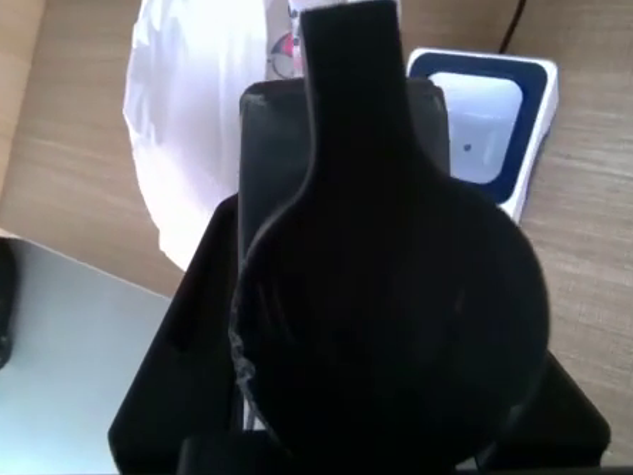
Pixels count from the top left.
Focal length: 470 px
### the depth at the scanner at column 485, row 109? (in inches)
Estimated at 12.4 in.

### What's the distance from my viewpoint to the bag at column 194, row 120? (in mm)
Its depth is about 442 mm.

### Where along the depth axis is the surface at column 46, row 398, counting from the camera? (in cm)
153.1 cm, roughly.

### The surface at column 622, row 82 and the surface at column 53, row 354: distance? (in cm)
Looks like 173.5 cm.

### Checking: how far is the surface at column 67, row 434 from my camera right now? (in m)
The surface at column 67, row 434 sits about 1.471 m away.

